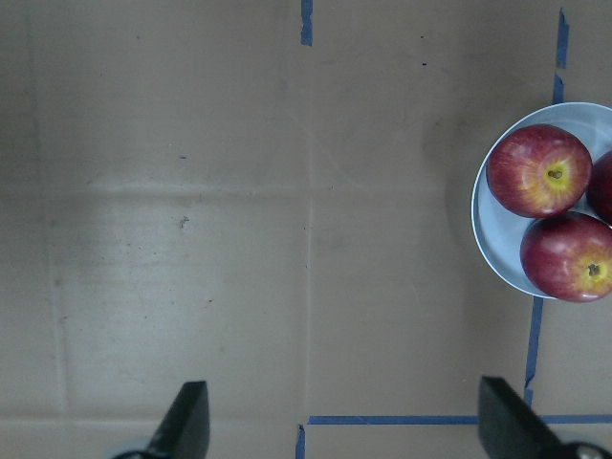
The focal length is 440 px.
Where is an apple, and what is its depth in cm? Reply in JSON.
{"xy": [538, 167], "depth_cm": 35.2}
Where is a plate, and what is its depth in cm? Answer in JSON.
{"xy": [498, 229], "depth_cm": 42.0}
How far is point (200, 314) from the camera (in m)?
0.436
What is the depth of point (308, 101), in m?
0.406
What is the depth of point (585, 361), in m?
0.453
